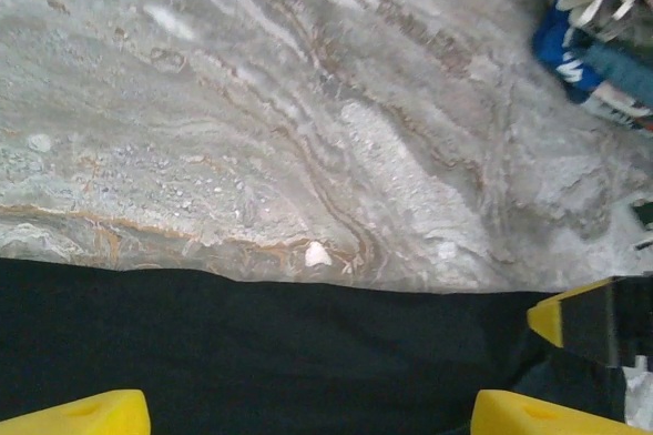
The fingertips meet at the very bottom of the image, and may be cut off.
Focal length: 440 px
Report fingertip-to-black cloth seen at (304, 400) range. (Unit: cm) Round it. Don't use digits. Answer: nineteen centimetres
